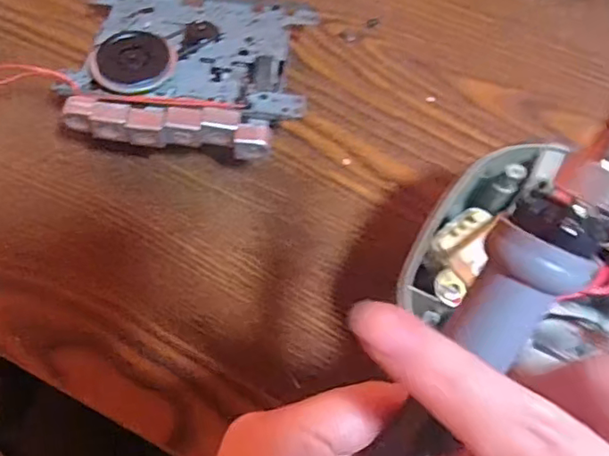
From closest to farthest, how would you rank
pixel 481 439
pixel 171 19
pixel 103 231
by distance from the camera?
pixel 481 439 → pixel 103 231 → pixel 171 19

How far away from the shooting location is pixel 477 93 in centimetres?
32.8

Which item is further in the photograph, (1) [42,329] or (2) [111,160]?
(2) [111,160]

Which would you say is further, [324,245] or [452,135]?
[452,135]

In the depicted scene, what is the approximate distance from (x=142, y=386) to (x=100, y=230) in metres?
0.081

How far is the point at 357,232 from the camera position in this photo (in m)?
0.285

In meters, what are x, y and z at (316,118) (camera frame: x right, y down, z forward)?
(0.005, -0.058, 0.313)

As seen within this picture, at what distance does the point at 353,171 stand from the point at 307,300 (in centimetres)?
7.5

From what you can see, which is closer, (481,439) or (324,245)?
(481,439)

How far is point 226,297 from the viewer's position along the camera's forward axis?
10.30 inches

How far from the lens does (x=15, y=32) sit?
0.313 m

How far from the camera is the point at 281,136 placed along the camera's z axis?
1.000 feet

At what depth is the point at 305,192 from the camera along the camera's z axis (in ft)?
0.960

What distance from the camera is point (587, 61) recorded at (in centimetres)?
34.6

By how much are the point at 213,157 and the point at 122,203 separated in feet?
0.173

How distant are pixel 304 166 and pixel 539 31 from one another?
0.532 feet

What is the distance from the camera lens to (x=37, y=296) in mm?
251

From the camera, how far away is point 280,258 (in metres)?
0.274

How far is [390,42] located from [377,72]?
23mm

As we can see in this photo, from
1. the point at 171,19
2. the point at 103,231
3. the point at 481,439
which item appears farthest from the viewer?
the point at 171,19

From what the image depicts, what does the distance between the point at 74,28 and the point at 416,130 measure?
19.9cm

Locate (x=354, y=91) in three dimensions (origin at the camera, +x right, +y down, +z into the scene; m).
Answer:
(0.026, -0.074, 0.323)

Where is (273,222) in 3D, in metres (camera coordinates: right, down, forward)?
(-0.016, -0.003, 0.283)
